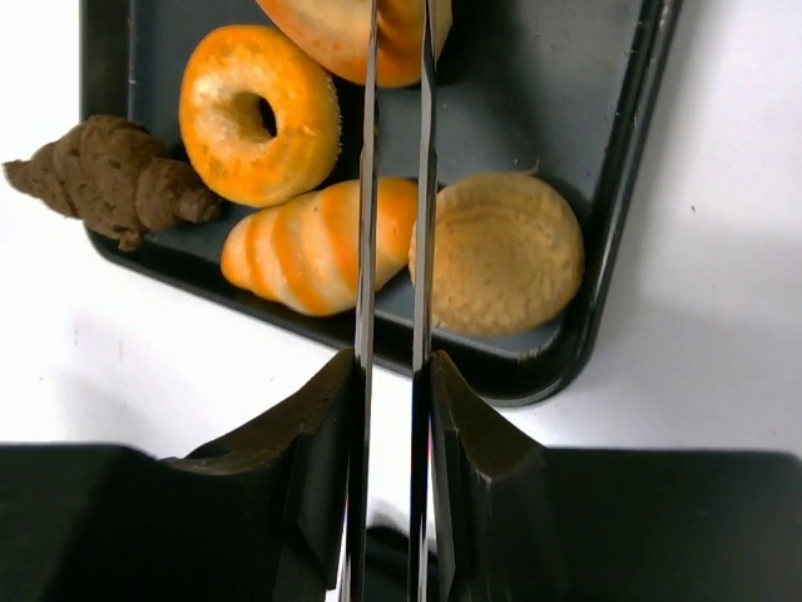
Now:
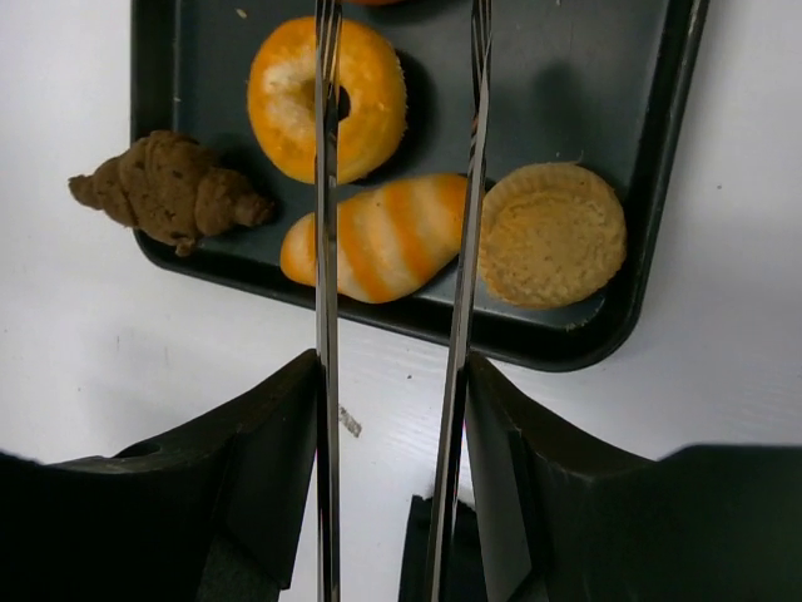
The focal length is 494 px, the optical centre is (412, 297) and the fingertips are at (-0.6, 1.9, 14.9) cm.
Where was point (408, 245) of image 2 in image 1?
[344, 256]
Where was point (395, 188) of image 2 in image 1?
[333, 192]
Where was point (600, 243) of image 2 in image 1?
[548, 269]
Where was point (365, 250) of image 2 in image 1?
[299, 259]
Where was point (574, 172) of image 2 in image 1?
[525, 184]
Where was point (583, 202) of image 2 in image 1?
[528, 221]
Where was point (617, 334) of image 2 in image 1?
[565, 371]
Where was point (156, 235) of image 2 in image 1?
[97, 227]
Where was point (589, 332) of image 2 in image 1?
[540, 366]
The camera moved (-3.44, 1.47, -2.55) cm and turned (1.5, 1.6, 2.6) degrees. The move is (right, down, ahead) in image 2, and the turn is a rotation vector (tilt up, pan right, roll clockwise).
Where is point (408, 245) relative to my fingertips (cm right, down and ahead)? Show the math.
Match in image 1: (344, 256)
Lens distortion: small
Without the rotation = (344, 256) rotated by (-1.5, -1.6, -2.6) degrees = (329, 272)
Disparity in x = 329 − 408 = -79 px
Pixels from centre = 329 − 412 = -83 px
Depth = (focal length × move right − pixels from centre × move ahead) ÷ disparity = (494 × (-3.44) − (-83) × (-2.55)) ÷ (-79) = (-1699.36 − 211.65) ÷ (-79) = -1911.01 ÷ (-79) = 24.2 cm
Right of the camera = (x − centre x) × depth ÷ focal length = (408 − 412) × 24.2 ÷ 494 = -0.2 cm
Down from the camera = (y − centre y) × depth ÷ focal length = (245 − 297) × 24.2 ÷ 494 = -2.5 cm
Offset = (right, down, depth) − fingertips = (-0.2, -2.5, 24.2) − (-0.6, 1.9, 14.9) = (0.4, -4.4, 9.3) cm
Between the fingers? no
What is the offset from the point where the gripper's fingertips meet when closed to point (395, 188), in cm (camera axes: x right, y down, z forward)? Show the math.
Match in image 1: (333, 192)
Lens distortion: small
Without the rotation = (333, 192) rotated by (-1.5, -1.6, -2.6) degrees = (315, 209)
Disparity in x = 315 − 395 = -80 px
Pixels from centre = 315 − 412 = -97 px
Depth = (focal length × move right − pixels from centre × move ahead) ÷ disparity = (494 × (-3.44) − (-97) × (-2.55)) ÷ (-80) = (-1699.36 − 247.35) ÷ (-80) = -1946.71 ÷ (-80) = 24.3 cm
Right of the camera = (x − centre x) × depth ÷ focal length = (395 − 412) × 24.3 ÷ 494 = -0.8 cm
Down from the camera = (y − centre y) × depth ÷ focal length = (188 − 297) × 24.3 ÷ 494 = -5.4 cm
Offset = (right, down, depth) − fingertips = (-0.8, -5.4, 24.3) − (-0.6, 1.9, 14.9) = (-0.2, -7.3, 9.4) cm
Between the fingers? no
